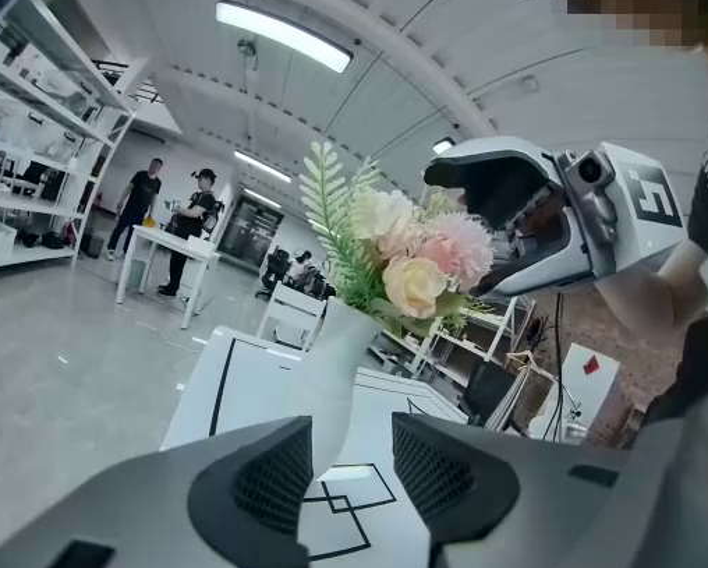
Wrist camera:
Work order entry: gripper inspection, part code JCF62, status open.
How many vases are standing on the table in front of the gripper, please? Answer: Just one
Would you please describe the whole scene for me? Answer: A gripper with two dark, textured jaws is positioned around a white vase of pastel flowers and green leaves on a white table. Another white and black gripper device is held near the flowers on the right. Behind them is a bright, open workspace with white shelves, tables and a few people.
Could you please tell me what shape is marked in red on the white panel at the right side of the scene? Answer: A red diamond
Could you work out the distance between pixel (502, 397) and the white vase at (332, 381), in centimeters? Answer: 183.8
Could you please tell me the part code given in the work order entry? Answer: The part code in the work order entry is JCF62.
